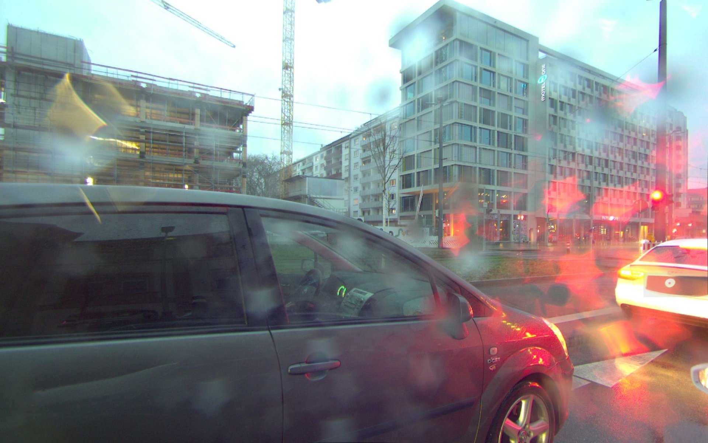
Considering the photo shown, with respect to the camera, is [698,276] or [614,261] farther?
[614,261]

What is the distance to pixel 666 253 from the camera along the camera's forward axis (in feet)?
17.2

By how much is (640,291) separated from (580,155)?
249 ft

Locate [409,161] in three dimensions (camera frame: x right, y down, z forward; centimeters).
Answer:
(946, -1065, 6471)

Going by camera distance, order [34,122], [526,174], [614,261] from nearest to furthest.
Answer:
[614,261] < [34,122] < [526,174]

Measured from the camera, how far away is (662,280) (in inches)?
203

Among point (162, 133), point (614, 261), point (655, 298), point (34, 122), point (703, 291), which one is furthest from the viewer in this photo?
point (162, 133)

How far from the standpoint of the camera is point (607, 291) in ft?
18.7

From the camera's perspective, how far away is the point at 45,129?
3509cm

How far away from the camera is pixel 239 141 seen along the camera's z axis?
4332 centimetres

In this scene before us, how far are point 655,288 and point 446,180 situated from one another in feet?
172

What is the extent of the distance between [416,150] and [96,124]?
148ft

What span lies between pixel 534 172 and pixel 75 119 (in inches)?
2589

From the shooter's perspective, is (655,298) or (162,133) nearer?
(655,298)

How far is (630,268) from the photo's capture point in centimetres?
558

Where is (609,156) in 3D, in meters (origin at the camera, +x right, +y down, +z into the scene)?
(51.38, -13.14, 73.79)

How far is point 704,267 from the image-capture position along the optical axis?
15.9ft

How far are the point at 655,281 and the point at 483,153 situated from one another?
57156 mm

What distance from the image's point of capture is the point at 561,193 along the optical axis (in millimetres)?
65497

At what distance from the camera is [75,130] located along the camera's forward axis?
35.2 meters

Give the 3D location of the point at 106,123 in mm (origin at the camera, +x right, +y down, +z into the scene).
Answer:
(-26954, -10455, 39091)

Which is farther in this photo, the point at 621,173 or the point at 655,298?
the point at 621,173

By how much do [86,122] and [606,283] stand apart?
155ft
